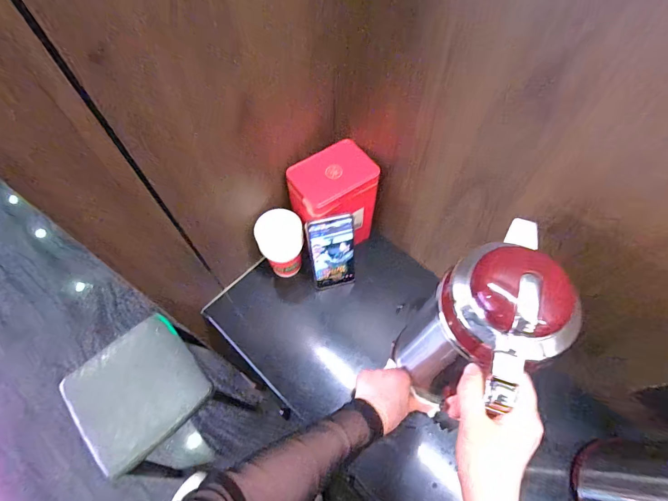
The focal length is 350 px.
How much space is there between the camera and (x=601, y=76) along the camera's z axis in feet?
0.974

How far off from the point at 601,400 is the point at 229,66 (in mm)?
686

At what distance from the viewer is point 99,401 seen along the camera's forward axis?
36.27 inches

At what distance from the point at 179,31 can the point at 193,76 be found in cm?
4.5

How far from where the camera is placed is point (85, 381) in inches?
36.84

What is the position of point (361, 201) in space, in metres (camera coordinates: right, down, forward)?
(0.046, -0.083, 0.594)

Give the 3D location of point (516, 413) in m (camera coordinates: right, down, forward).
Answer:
(0.157, 0.140, 0.304)

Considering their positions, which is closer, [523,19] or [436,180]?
[523,19]

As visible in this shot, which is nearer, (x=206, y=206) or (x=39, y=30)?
(x=39, y=30)

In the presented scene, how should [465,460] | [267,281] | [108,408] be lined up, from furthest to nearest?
1. [108,408]
2. [267,281]
3. [465,460]

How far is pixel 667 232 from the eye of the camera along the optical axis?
338 mm

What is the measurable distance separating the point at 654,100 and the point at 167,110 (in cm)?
44.1

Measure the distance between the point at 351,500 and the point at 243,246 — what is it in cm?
42.9

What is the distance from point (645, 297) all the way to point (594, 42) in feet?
1.230

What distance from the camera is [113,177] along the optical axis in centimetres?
36.1

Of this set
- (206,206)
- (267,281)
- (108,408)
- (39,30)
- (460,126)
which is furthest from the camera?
(108,408)

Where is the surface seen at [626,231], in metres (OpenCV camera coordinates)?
(0.305, -0.020, 0.368)

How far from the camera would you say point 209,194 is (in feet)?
1.623

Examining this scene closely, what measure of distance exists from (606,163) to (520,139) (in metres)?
0.082

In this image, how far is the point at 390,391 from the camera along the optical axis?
0.491 m

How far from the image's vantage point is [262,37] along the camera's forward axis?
0.412 metres

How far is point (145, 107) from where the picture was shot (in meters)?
0.350

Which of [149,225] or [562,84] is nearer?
[562,84]
